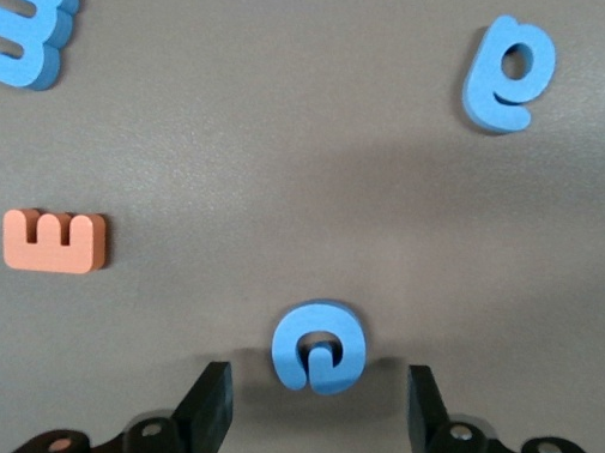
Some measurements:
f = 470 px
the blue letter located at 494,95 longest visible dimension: 3.4 centimeters
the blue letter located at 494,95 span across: 2.3 centimeters
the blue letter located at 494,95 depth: 14.8 centimeters
